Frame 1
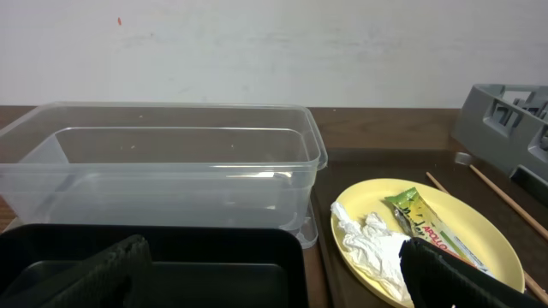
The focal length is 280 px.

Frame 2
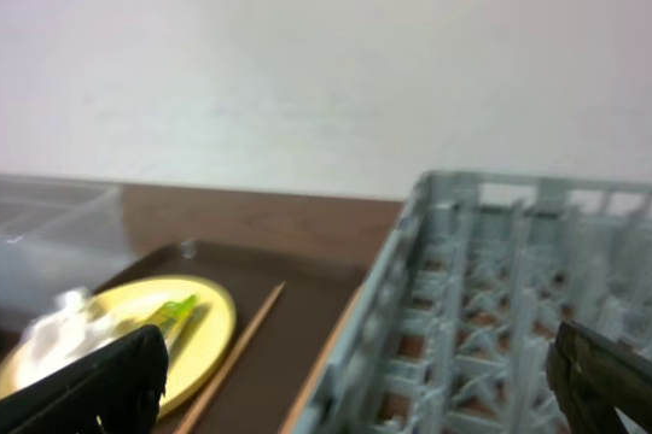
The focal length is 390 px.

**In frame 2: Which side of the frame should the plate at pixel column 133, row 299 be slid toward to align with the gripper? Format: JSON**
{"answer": "right"}

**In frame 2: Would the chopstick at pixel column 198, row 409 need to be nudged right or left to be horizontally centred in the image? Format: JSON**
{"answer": "right"}

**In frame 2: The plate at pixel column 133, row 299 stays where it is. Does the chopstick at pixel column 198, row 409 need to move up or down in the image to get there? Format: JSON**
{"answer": "up"}

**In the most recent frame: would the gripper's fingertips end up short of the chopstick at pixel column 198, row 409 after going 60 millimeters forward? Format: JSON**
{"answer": true}

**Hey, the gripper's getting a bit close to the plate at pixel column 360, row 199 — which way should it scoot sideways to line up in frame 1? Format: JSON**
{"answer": "right"}

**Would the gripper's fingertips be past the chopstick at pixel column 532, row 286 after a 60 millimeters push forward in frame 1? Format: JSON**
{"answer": false}

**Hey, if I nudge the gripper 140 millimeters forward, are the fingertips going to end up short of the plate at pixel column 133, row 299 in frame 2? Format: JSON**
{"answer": true}

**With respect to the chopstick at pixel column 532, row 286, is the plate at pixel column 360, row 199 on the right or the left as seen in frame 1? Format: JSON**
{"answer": "left"}

